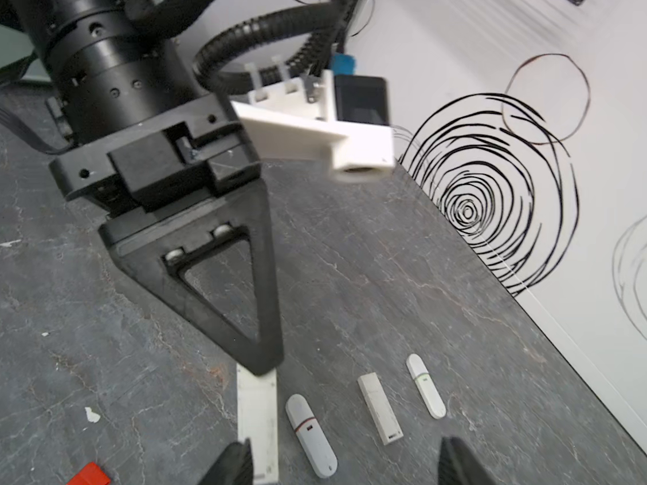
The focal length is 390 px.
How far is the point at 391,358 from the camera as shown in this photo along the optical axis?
386 millimetres

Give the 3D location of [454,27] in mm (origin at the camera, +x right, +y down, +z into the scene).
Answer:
(219, -335, 624)

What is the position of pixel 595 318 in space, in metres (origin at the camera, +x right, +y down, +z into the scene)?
(0.379, 0.098, 0.512)

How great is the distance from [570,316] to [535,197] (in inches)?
6.64

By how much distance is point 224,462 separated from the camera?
0.275 feet

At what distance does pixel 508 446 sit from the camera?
372mm

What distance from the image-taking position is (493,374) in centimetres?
42.8

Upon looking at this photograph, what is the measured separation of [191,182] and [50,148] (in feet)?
1.03

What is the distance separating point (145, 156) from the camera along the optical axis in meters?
0.14

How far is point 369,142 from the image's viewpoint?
0.621ft

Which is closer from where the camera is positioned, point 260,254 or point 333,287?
point 260,254

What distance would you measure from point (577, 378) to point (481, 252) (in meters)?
0.22

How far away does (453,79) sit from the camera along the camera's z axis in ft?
2.08

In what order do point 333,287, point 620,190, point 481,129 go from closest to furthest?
point 333,287 < point 620,190 < point 481,129

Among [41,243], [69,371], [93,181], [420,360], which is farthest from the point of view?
[420,360]

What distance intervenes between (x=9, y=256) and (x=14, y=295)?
1.35 inches

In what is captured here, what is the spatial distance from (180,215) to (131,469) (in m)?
0.18

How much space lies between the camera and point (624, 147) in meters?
0.47

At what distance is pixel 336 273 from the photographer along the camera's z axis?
43.2cm

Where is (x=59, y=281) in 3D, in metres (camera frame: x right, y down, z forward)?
(-0.199, 0.027, 0.305)

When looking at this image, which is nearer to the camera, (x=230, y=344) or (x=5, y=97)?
(x=230, y=344)

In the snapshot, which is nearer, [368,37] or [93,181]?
[93,181]

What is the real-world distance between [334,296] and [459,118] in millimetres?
397
